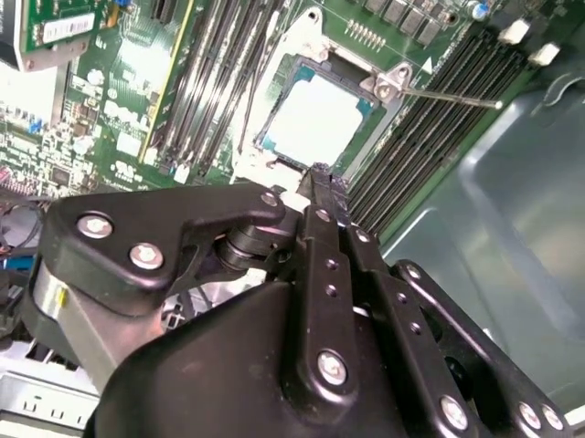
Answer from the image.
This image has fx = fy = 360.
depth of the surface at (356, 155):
22.2 cm.
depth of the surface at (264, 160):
22.2 cm.
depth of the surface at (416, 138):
21.4 cm.
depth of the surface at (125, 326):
6.7 cm.
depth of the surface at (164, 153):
21.4 cm.
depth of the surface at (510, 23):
16.5 cm.
